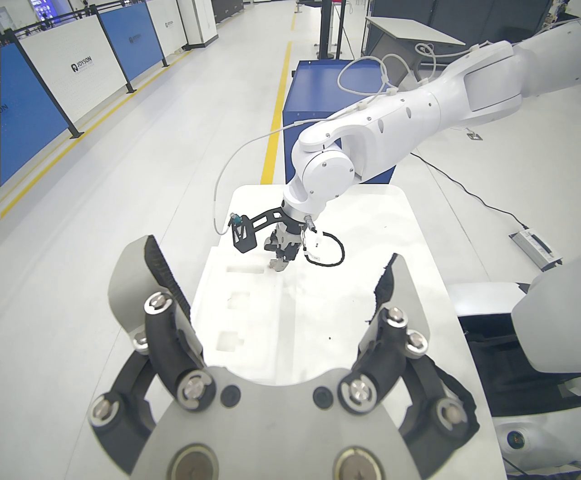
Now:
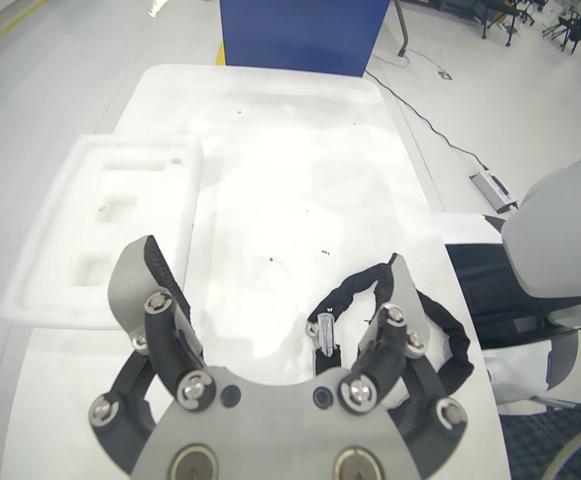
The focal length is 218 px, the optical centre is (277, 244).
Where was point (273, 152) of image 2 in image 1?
[329, 254]
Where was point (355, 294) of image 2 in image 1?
hidden
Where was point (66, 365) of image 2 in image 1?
hidden
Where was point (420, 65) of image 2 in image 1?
[449, 130]
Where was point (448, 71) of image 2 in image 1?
[477, 132]
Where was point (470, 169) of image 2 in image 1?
[510, 228]
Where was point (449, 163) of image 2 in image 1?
[486, 224]
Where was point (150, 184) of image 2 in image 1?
[255, 283]
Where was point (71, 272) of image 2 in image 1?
[215, 341]
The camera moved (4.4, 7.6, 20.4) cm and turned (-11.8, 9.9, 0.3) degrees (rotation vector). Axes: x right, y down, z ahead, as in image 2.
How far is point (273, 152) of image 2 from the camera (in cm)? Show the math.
Match in image 1: (329, 254)
Lens distortion: small
Corrected for the turn = (329, 254) rotated by (11.8, -9.9, -0.3) degrees = (291, 209)
Disparity in y = 209 - 152 = 57 px
Pixels from centre = 209 - 244 = -35 px
Depth = (focal length * move down - pixels from centre * move ahead) / disparity = (218 * 7.6 - (-35) * 20.4) / 57 = (1656.8 - (-714)) / 57 = 2370.8 / 57 = 41.6 cm
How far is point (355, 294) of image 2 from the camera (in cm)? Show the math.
Match in image 1: hidden, so can't triangulate
Estimated depth: about 30.5 cm
